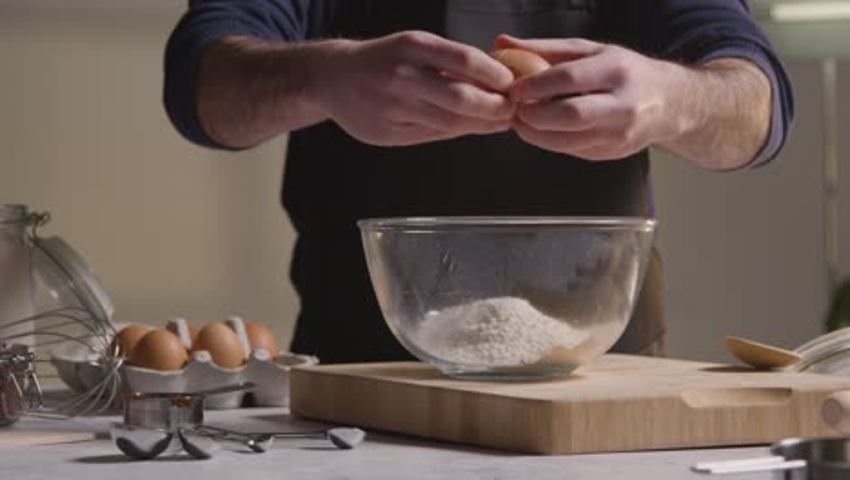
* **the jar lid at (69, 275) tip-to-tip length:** 0.10 metres.
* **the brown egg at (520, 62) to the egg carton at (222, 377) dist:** 0.38 metres.
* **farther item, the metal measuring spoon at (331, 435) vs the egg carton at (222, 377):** The egg carton.
